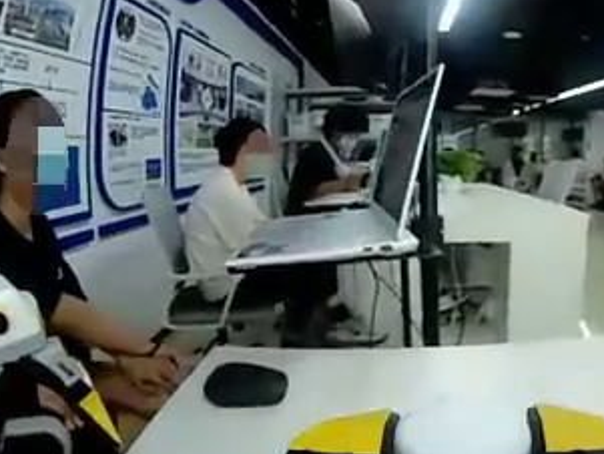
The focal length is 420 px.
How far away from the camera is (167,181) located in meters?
2.66

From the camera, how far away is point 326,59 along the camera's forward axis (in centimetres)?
556.5

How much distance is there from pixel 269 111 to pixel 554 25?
10.958 ft

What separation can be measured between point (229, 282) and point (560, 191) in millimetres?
2024

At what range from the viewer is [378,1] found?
791 mm

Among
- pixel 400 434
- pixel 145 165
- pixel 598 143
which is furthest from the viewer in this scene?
pixel 598 143

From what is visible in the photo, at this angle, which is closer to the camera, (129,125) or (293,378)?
(293,378)

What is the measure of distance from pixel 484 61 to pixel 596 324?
3.62 meters

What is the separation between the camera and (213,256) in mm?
1808

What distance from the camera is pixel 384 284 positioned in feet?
5.49

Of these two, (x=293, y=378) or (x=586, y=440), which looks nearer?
(x=586, y=440)

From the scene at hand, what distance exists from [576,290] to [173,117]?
259.2cm

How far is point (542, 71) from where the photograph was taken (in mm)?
4274

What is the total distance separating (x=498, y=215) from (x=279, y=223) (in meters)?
1.42

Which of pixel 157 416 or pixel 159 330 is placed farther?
pixel 159 330

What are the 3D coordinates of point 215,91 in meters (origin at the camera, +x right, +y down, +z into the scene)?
(-0.747, -1.040, 3.269)

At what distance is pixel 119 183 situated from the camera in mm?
2130

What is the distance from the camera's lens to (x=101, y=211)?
1973 millimetres

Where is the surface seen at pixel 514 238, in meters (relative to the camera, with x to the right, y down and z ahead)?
(0.968, 0.053, 1.781)

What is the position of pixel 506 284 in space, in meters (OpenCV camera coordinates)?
(0.949, 0.277, 1.824)

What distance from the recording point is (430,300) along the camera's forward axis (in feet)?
2.44

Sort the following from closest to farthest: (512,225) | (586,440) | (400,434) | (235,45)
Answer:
1. (586,440)
2. (400,434)
3. (512,225)
4. (235,45)

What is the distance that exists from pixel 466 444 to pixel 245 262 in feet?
1.62
